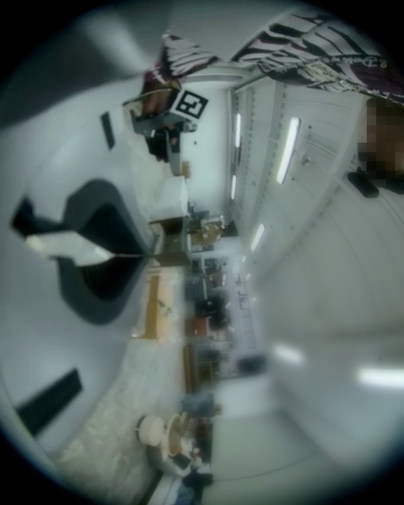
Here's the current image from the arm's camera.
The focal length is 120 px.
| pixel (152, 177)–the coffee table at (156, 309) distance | 2.78 metres |
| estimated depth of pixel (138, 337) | 1.08 metres |
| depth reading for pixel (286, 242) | 2.11 metres |
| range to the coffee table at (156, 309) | 1.19 metres |
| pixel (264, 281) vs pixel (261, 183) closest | Pixel (261, 183) |
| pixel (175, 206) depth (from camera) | 2.62 metres |
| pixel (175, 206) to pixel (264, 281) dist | 3.50 metres |
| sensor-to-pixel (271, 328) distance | 3.24 metres |
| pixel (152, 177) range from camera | 2.44 metres |
